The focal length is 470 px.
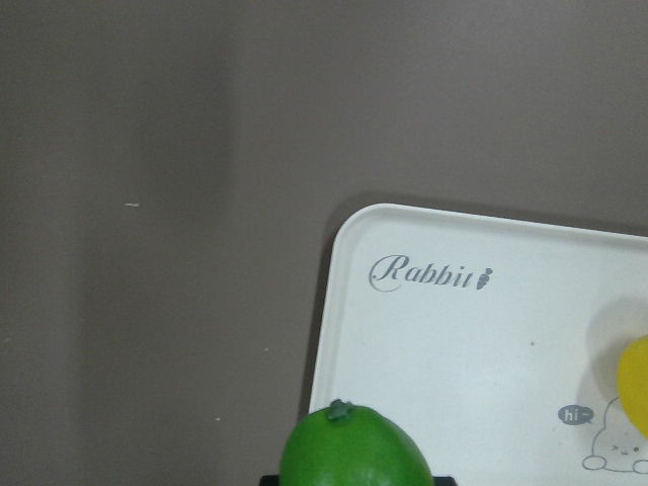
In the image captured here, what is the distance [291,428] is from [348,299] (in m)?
0.106

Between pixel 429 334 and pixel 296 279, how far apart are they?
104 mm

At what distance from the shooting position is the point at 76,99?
305mm

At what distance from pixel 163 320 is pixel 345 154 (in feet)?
0.561

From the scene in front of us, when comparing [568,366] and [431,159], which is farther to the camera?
[568,366]

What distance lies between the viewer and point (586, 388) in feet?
1.160

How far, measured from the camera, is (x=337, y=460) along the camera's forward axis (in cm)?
13.7

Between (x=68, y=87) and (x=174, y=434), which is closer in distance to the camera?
(x=68, y=87)

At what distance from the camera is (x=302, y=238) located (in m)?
0.327

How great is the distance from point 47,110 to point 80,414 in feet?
0.690

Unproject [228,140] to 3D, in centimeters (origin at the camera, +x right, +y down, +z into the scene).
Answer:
(-6.4, -7.0, 31.4)

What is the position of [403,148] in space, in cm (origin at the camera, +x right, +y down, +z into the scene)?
(5.4, -6.7, 32.3)

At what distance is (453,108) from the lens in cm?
32.1

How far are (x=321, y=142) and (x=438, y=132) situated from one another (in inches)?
3.19

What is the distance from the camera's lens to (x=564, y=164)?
0.332 metres

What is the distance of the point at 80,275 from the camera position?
0.321 meters

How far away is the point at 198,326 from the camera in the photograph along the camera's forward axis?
33.1 cm

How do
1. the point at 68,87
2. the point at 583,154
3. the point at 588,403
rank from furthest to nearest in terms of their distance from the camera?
1. the point at 588,403
2. the point at 583,154
3. the point at 68,87

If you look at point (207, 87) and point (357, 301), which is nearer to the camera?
point (207, 87)

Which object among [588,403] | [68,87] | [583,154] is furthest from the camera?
[588,403]

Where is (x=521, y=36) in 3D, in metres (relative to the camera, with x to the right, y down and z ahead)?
(0.133, -0.141, 0.317)

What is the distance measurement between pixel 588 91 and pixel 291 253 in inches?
9.25

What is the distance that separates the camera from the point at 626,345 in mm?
350
